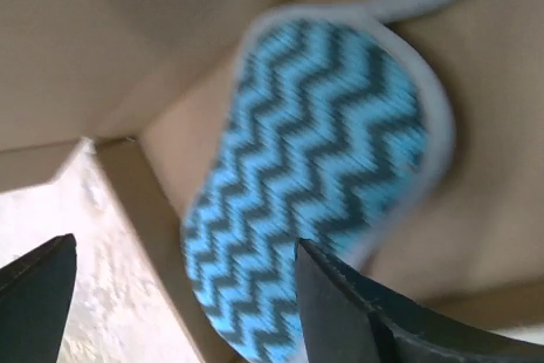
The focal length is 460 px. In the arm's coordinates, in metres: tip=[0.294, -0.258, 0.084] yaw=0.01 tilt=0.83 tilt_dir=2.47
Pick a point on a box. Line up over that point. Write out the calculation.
Box: at (486, 252)
Going straight down, the gripper lands at: (259, 203)
Error right in the picture ≈ 0.076 m
Error up in the picture ≈ -0.007 m
Picture right, in the arm's axes = (cos(yaw), sin(yaw)) = (cos(0.01), sin(0.01)) = (1.000, 0.010)
Picture up, in the arm's axes = (-sin(yaw), cos(yaw)) = (-0.010, 1.000)
Move = error right × picture right + error up × picture up = 0.076 × (1.000, 0.010) + (-0.007) × (-0.010, 1.000) = (0.076, -0.006) m
Target = tip + move = (0.294, -0.258) + (0.076, -0.006) = (0.370, -0.264) m
Length of the move = √(0.076² + (-0.006)²) = 0.076 m
Already lined up (within 0.02 m)? 0.076 ≥ 0.02, so no
